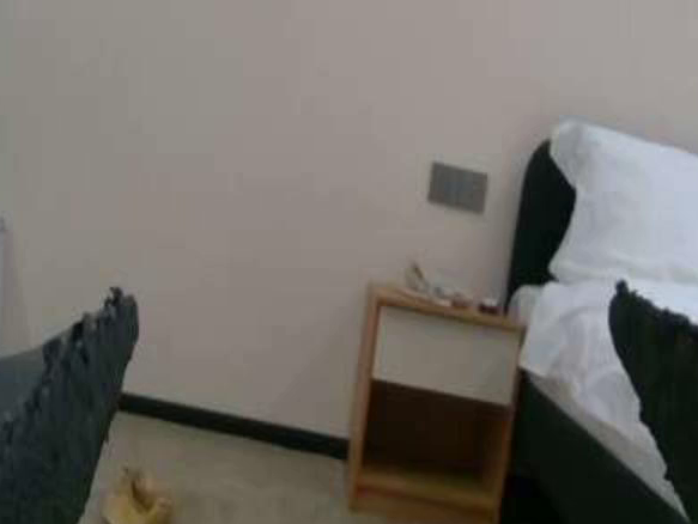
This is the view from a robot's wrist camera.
What's the distance from my viewpoint to the bag at <135, 506> (cm)? -> 121
How far does the point at <394, 96> lie from the point of view of this shot (cm)? -> 175
For this image, is the point at <207, 58> less than 410 centimeters away from the camera? Yes or no? -> Yes.
What is the Euclidean distance between the bag at <135, 506> and the point at <394, 96> (cm)? -> 110
